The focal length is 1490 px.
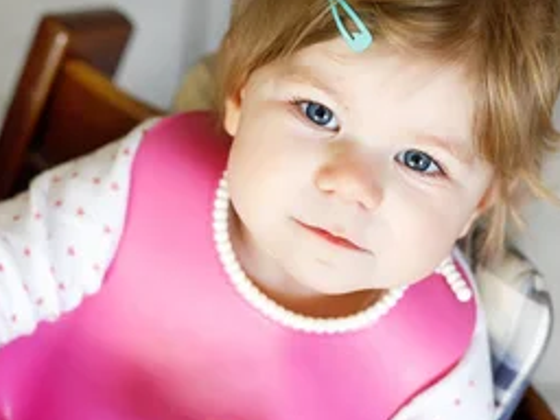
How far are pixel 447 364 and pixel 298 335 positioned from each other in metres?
0.09

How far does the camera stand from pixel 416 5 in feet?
2.48

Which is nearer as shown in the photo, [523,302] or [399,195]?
[399,195]

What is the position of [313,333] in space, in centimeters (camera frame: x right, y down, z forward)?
(2, 7, 87)

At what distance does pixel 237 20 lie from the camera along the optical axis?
0.85 m

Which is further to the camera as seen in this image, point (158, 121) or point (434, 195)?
point (158, 121)

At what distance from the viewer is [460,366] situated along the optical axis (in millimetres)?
863

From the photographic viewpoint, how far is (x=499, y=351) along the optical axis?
0.92 meters

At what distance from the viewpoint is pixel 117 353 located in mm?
892

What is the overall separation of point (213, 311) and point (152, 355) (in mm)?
45

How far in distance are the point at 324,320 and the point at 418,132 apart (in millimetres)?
157

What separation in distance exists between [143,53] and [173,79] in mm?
70

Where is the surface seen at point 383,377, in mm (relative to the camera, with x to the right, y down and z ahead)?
(60, 97, 867)

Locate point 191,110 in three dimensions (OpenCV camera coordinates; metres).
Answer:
(-0.06, -0.06, 0.97)

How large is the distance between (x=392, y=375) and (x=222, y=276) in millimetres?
118

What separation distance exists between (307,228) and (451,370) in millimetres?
143

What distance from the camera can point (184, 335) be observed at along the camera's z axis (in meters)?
0.89

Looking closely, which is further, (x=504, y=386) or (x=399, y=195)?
(x=504, y=386)

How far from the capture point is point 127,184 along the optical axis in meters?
0.90

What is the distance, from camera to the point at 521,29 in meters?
0.78

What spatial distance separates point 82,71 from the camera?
0.98 m
